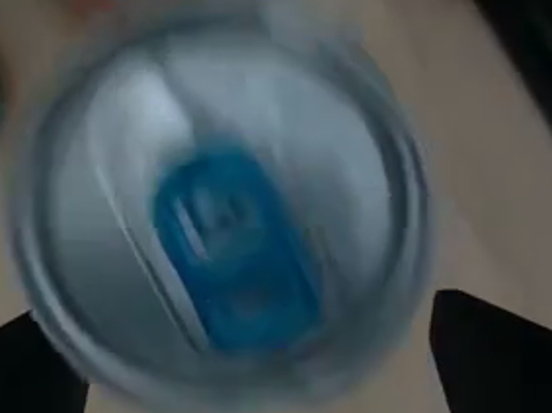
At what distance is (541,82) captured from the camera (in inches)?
9.63

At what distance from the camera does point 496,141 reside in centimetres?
24.7

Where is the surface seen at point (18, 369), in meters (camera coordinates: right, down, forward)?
(-0.030, 0.019, 0.071)

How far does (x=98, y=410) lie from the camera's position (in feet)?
0.712

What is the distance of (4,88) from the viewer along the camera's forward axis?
211 millimetres

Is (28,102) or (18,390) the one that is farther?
(28,102)

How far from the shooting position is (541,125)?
0.248m

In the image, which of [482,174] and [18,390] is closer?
[18,390]

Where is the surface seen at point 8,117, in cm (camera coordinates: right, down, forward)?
(-9.3, -3.1, 21.2)

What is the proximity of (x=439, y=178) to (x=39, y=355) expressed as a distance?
193mm

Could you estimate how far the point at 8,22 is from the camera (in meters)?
0.211

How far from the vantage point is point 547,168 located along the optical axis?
0.248m

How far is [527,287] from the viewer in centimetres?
24.9

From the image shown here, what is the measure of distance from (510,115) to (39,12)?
17.6cm

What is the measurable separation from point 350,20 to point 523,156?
0.274ft

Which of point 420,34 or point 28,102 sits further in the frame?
point 420,34

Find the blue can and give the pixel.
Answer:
(219, 205)
